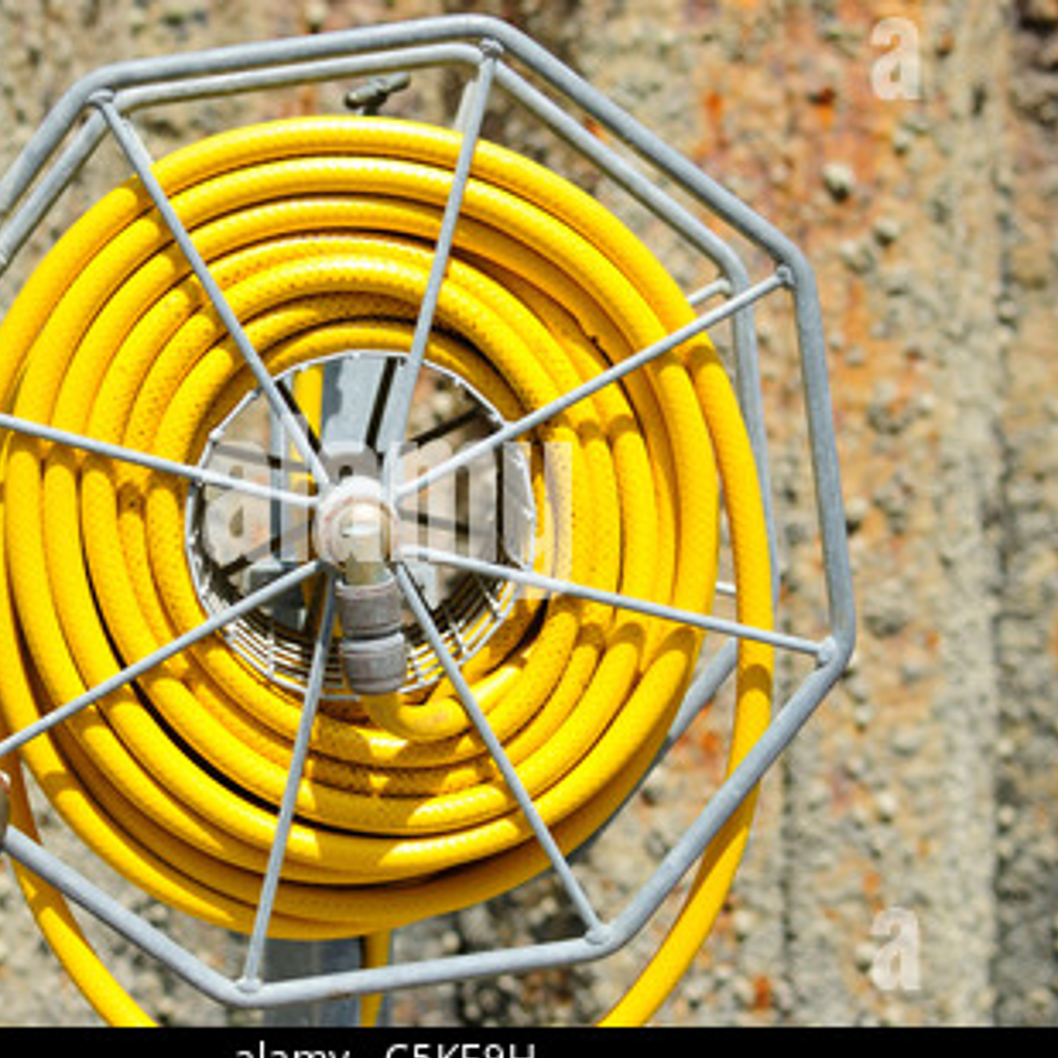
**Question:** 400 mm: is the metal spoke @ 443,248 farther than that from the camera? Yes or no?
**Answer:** Yes

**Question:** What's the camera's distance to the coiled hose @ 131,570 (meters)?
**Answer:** 1.054 m

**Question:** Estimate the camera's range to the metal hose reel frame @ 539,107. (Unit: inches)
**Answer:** 40.1 in

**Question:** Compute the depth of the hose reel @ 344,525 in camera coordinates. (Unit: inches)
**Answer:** 39.1 in

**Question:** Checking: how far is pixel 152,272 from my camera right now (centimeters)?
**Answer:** 103.7 cm

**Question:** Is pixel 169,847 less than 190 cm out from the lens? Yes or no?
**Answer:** Yes

